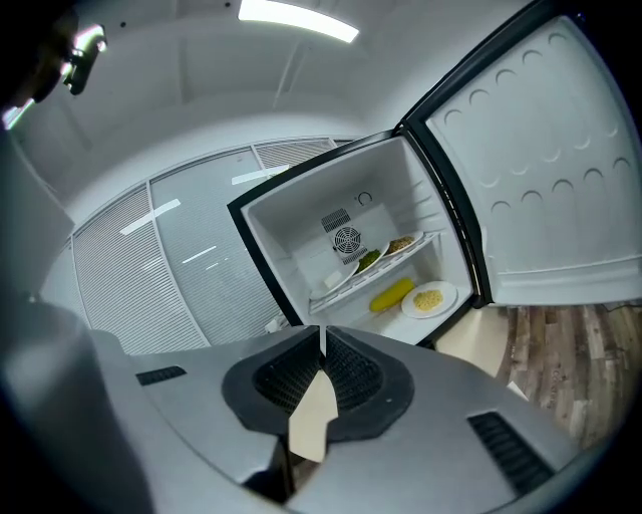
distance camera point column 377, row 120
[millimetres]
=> Approximately 2074mm.
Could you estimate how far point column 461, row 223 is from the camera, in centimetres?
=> The camera is 24.3cm from point column 461, row 223.
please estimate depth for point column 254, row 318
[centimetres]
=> It's about 107.7cm away.
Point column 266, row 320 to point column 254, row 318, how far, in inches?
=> Looks like 3.8in.
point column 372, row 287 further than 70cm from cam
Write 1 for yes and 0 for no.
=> 0
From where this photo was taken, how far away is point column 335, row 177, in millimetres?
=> About 318mm.
